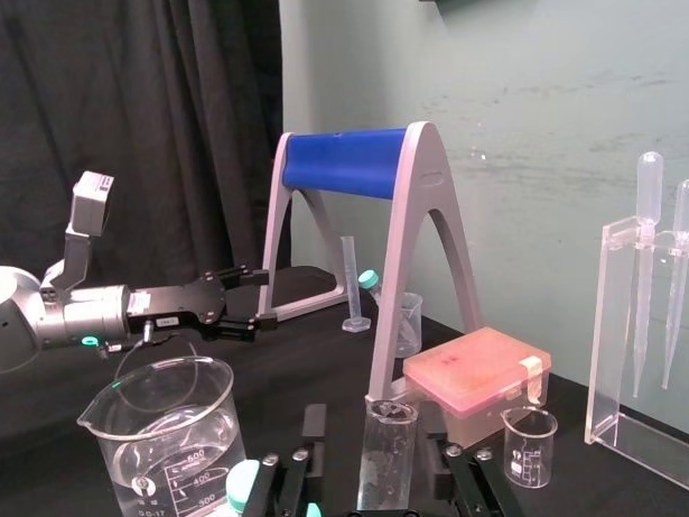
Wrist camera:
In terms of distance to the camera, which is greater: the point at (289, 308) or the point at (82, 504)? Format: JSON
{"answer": "point at (289, 308)"}

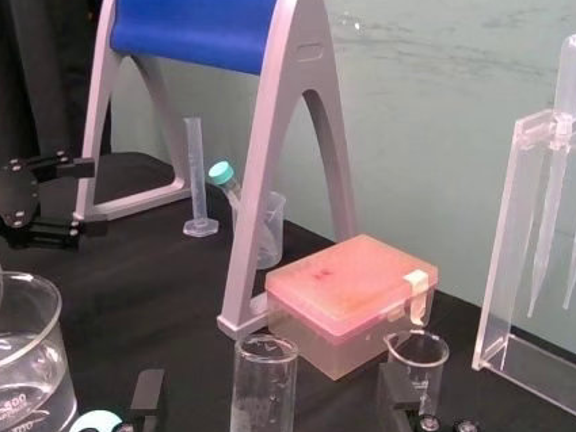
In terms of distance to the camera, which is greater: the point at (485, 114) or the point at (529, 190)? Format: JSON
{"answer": "point at (485, 114)"}

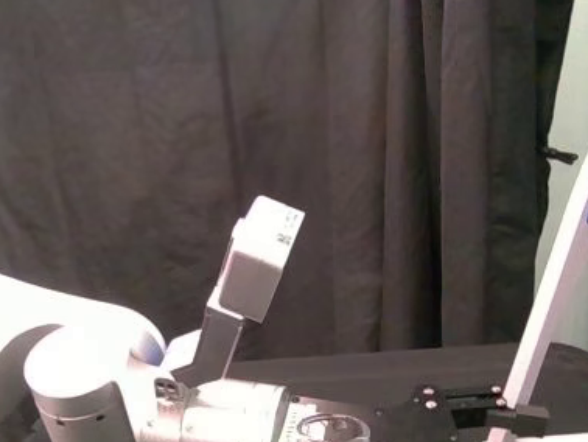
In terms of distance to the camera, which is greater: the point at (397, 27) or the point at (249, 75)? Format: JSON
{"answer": "point at (249, 75)"}

